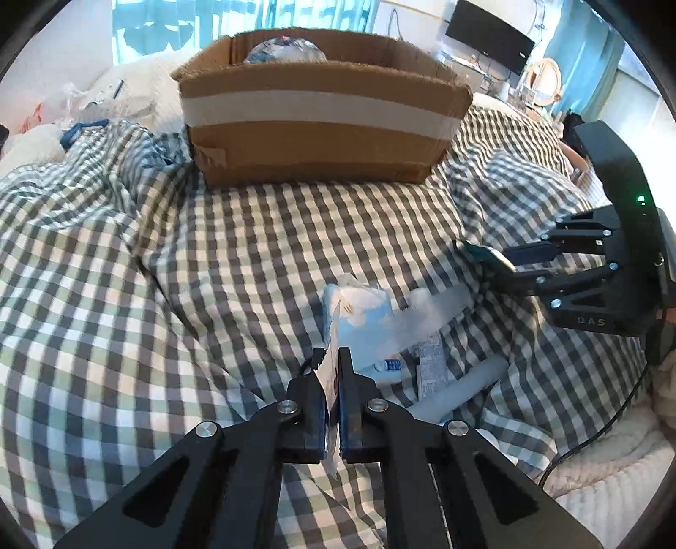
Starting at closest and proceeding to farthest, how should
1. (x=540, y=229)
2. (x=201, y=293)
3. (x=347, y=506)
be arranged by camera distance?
(x=347, y=506)
(x=201, y=293)
(x=540, y=229)

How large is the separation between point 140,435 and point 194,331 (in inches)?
3.93

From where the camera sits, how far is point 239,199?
0.794 feet

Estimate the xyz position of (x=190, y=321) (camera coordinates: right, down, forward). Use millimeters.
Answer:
(-103, 24, 176)

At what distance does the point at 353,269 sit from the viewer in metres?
0.221

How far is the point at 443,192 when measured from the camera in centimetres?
29.2

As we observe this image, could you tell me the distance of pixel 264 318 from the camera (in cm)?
18.9

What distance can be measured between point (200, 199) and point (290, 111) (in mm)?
127

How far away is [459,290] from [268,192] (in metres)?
0.214

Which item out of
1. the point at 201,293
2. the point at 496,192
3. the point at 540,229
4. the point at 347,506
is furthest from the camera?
the point at 496,192

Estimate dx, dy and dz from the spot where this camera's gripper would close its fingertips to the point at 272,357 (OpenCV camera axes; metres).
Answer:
(-0.039, 0.012, 0.046)

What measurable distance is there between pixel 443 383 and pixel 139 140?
425mm

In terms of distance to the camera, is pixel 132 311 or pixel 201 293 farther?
pixel 201 293

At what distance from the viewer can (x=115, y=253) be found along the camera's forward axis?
0.443 feet

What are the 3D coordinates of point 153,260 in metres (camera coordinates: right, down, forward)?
(-0.148, -0.025, 0.185)

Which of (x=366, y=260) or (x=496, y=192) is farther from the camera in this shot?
(x=496, y=192)

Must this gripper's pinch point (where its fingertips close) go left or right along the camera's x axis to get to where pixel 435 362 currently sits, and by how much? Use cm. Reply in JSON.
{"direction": "right", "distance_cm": 8.8}

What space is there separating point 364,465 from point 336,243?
0.596ft

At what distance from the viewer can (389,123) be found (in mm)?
201

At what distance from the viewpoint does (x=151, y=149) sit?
218 mm

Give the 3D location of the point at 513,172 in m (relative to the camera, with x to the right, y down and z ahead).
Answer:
(0.261, -0.165, 0.271)

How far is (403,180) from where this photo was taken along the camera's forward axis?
0.283 m

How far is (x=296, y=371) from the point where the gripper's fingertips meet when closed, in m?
0.054

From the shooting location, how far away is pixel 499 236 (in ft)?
0.804

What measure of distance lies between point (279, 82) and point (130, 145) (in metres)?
0.226

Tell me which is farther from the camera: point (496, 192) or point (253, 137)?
point (496, 192)

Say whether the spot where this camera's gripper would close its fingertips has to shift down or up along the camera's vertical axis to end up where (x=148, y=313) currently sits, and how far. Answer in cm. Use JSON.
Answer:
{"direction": "up", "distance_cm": 2.0}
